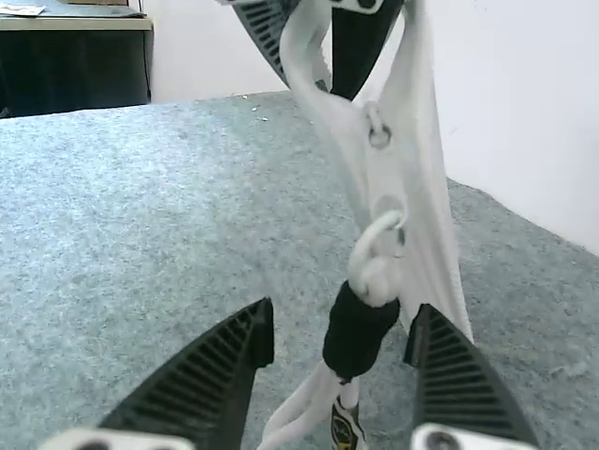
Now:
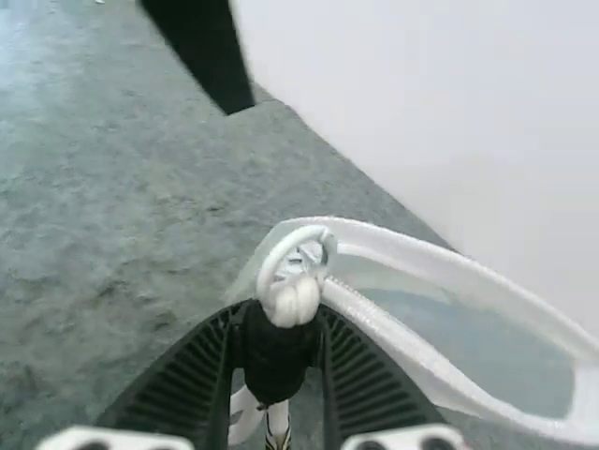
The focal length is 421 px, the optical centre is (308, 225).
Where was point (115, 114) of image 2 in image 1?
[292, 220]
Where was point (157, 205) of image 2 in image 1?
hidden
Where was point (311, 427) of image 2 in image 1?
out of view
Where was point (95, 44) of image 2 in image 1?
[270, 151]
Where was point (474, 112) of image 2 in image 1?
out of view
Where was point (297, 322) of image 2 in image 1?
moved
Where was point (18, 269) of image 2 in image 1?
hidden
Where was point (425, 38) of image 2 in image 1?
out of view
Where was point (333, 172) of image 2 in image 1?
[571, 269]
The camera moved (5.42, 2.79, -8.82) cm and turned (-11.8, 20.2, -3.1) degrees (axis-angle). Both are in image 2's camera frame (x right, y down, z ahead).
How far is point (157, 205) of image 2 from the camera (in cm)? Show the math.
Match in image 1: hidden, so can't triangulate
Depth by eye ≈ 36.2 cm
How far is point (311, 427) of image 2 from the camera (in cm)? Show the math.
Match in image 1: out of view, so can't triangulate
Depth by eye ≈ 28.5 cm
